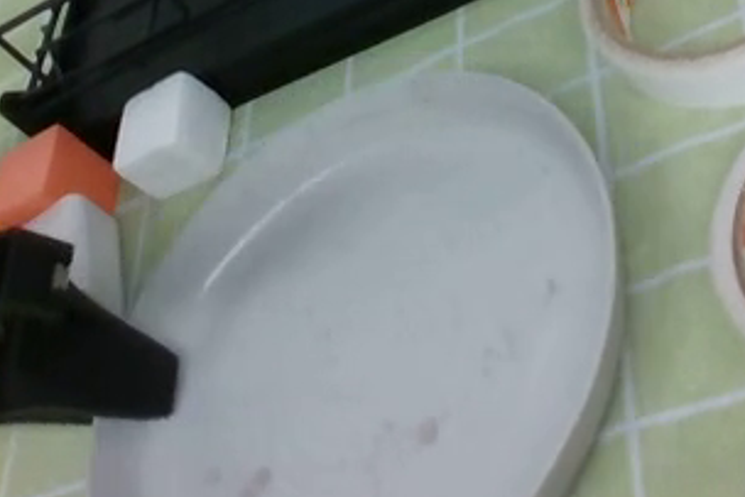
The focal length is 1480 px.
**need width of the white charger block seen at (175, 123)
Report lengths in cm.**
4.1 cm

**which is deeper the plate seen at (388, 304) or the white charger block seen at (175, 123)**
the white charger block

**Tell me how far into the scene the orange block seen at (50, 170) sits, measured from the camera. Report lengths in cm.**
56.5 cm

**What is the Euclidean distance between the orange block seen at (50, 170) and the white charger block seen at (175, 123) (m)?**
0.057 m

